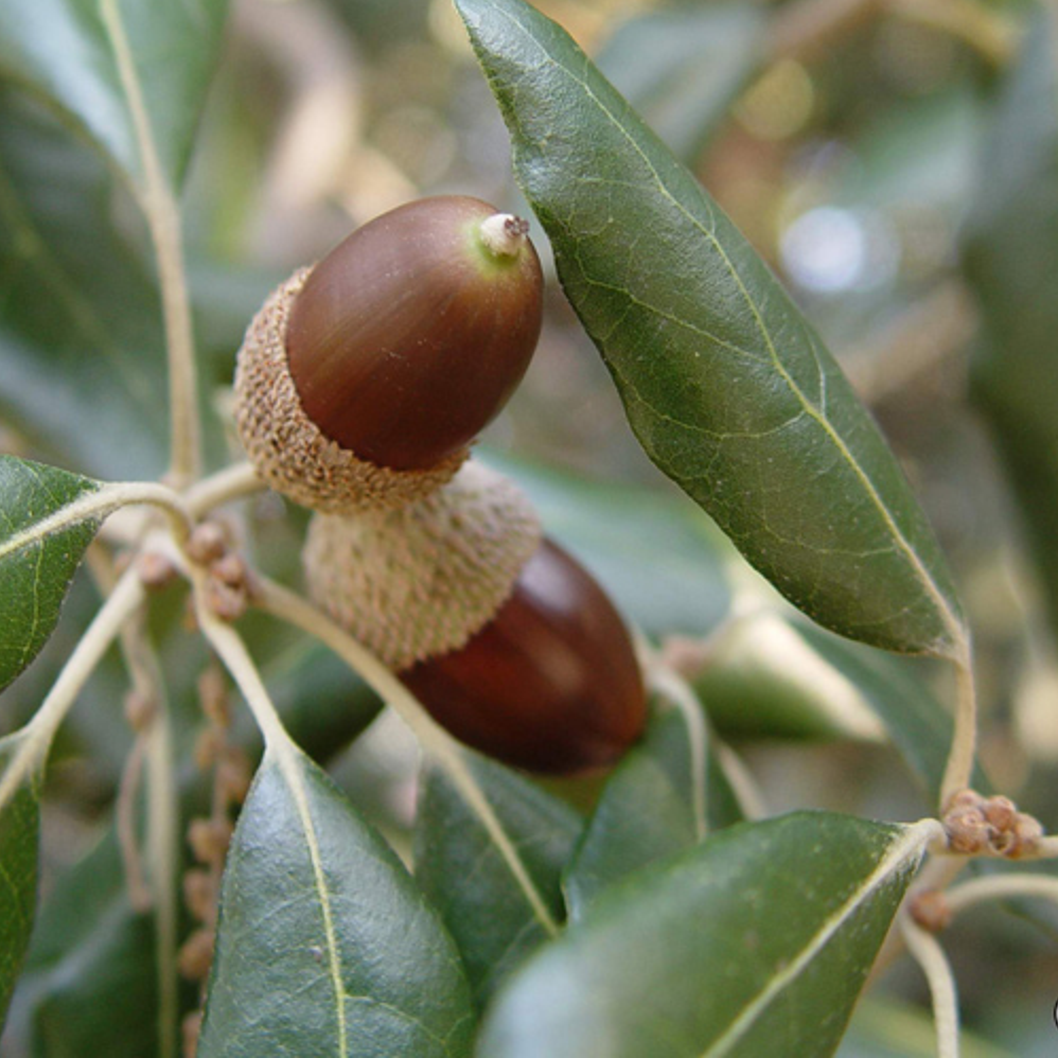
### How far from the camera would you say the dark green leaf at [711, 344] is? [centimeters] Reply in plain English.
Estimated at 10.3 centimeters.

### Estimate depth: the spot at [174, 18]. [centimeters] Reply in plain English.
It's 13.7 centimeters away.

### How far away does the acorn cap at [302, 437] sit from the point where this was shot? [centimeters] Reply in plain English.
10.9 centimeters from the camera.

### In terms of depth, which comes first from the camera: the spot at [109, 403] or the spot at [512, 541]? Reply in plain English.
Looks like the spot at [512, 541].

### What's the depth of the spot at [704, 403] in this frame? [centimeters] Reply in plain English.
The camera is 10.3 centimeters from the spot at [704, 403].

